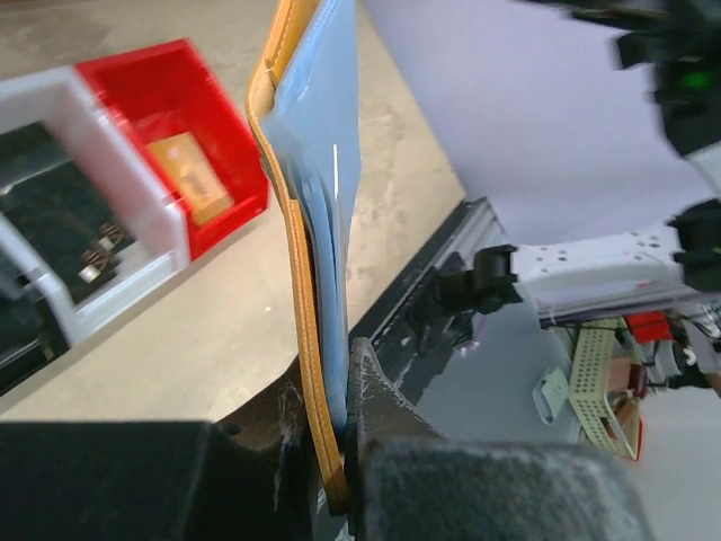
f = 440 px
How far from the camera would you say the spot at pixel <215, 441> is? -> 3.5 cm.
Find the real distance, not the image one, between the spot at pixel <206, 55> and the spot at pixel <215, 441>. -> 59.7 cm.
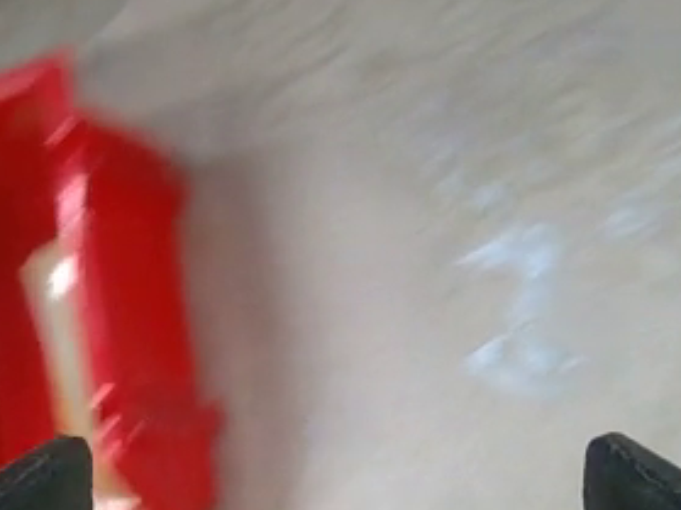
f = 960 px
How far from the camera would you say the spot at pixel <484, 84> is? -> 35.4 cm.
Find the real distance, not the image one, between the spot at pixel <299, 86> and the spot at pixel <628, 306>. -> 15.2 cm.
